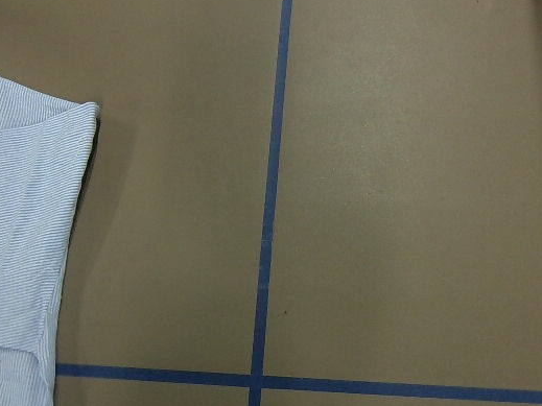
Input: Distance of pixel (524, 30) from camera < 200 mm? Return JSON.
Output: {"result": false}
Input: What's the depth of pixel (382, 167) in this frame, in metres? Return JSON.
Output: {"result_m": 0.440}
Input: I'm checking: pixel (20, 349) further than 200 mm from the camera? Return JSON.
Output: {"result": true}
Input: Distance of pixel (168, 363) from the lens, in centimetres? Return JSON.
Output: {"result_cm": 40.9}
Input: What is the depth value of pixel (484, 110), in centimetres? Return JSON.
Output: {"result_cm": 44.7}
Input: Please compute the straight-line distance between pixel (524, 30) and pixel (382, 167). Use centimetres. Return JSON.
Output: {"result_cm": 20.3}
